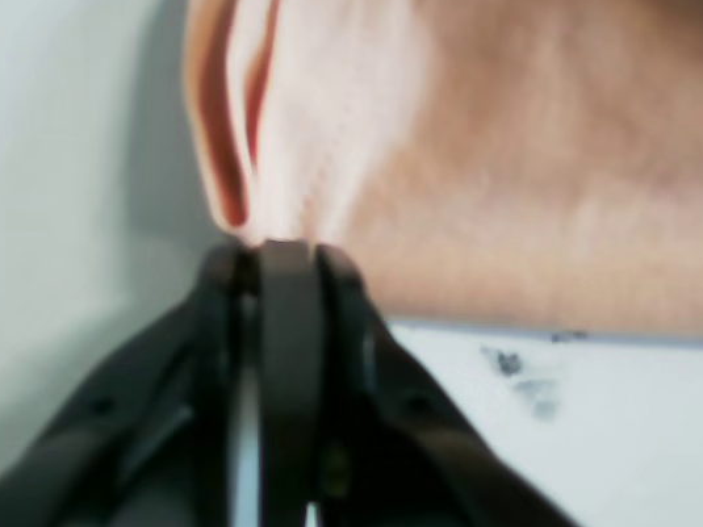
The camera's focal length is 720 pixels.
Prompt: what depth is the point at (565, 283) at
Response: 13.6 centimeters

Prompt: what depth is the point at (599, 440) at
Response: 14.5 centimeters

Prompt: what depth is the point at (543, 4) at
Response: 14.3 centimeters

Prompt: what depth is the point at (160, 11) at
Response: 13.3 centimeters

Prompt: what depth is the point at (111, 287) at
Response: 12.8 centimeters

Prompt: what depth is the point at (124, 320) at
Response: 12.7 centimeters

